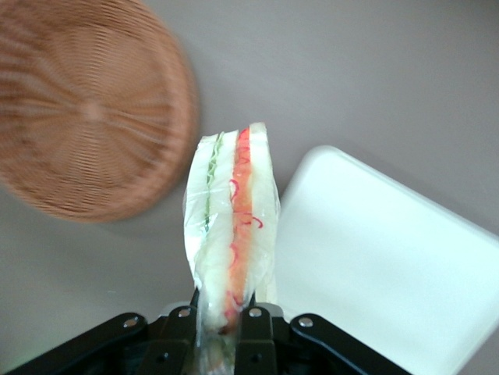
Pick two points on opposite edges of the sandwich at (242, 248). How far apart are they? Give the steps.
Actual size ≈ 4.3 cm
Opposite edges: (186, 250), (275, 247)
Size in pixels = √((275 - 186)² + (250 - 247)²) = 89 px
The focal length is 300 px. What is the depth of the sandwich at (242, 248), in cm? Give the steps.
Distance from the camera = focal length × actual size / size in pixels = 300 × 4.3 / 89 = 14.5 cm
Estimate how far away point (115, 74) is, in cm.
39.8
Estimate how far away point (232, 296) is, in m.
0.125
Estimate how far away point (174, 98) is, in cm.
38.9
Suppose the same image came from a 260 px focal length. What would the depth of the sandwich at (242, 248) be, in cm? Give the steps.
Distance from the camera = focal length × actual size / size in pixels = 260 × 4.3 / 89 = 12.6 cm
